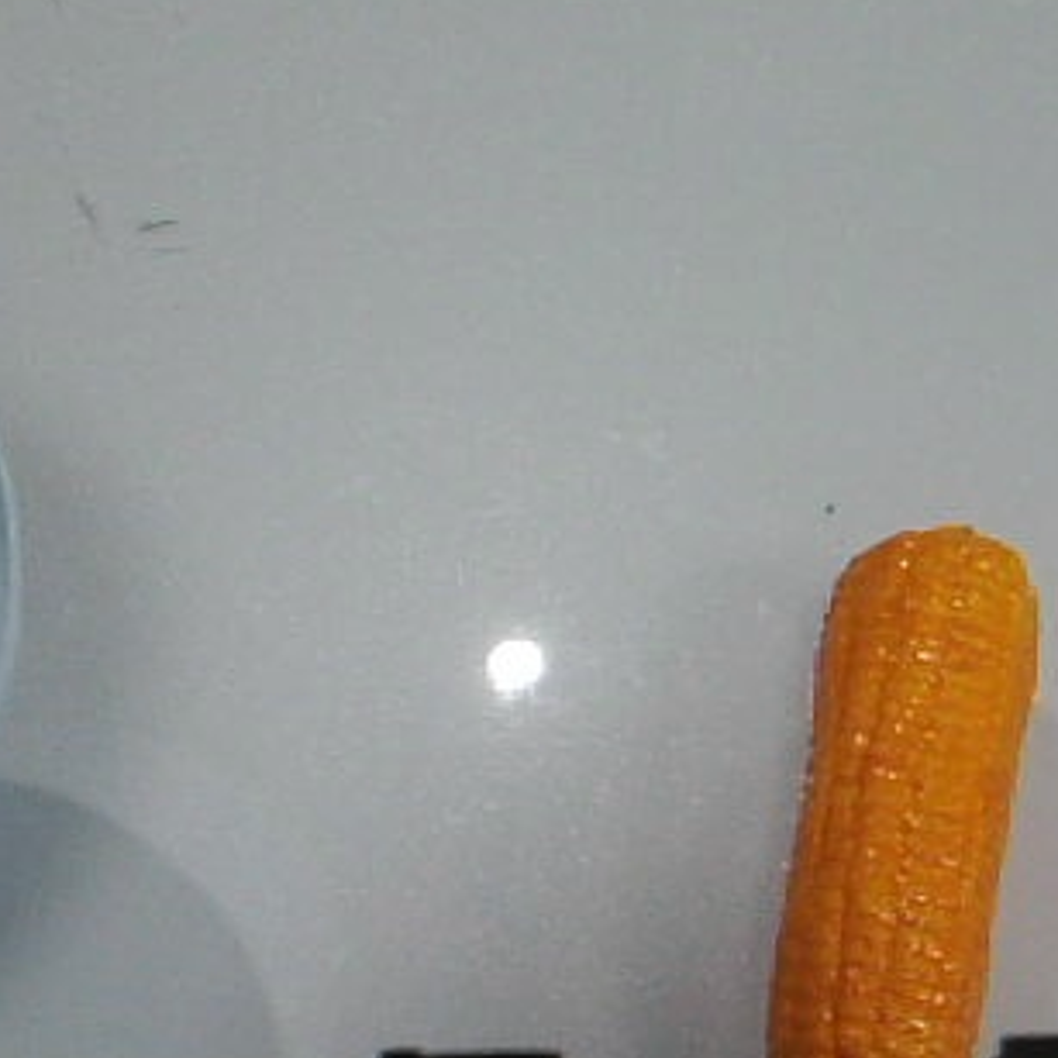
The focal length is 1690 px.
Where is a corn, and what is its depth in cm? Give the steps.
Pixel: (921, 684)
Edge pixels: (797, 853), (994, 885)
Size in the image = √((994 − 797)² + (885 − 853)²) = 200 px
Physical size ≈ 3.7 cm
Distance from the camera = focal length × physical size ÷ size in the image = 1690 × 3.7 ÷ 200 = 31.3 cm
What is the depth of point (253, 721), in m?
0.38
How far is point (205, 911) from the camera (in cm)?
35.6
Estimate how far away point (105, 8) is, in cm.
49.6
